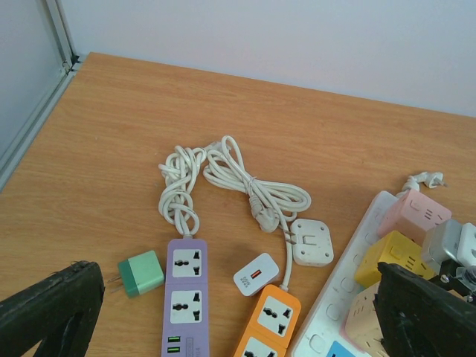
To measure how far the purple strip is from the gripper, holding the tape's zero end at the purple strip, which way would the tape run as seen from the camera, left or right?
right
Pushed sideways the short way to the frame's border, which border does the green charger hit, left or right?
left
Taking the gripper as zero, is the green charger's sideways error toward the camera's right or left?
left
